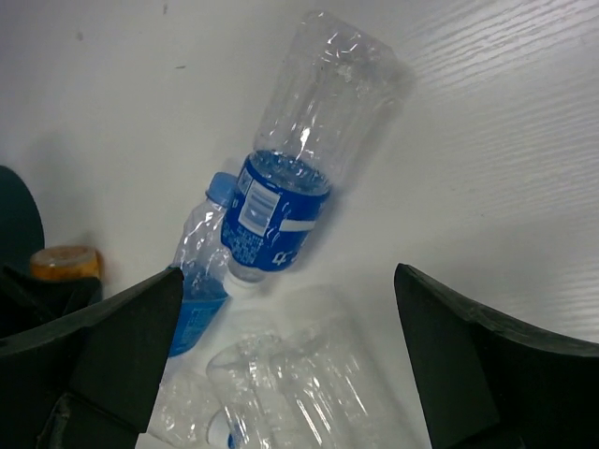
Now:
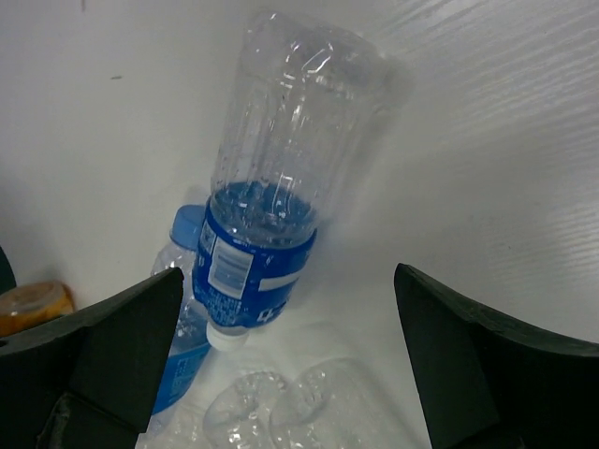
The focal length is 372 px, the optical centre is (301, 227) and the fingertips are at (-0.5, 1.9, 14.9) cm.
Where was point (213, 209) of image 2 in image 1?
[252, 159]
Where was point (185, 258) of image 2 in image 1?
[216, 213]
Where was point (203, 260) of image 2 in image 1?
[237, 202]
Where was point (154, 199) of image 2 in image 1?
[194, 168]
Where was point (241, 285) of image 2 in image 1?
[265, 223]
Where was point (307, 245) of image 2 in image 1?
[322, 198]
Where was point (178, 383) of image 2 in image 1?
[188, 333]
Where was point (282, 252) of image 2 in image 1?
[303, 197]
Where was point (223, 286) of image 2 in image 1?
[250, 224]
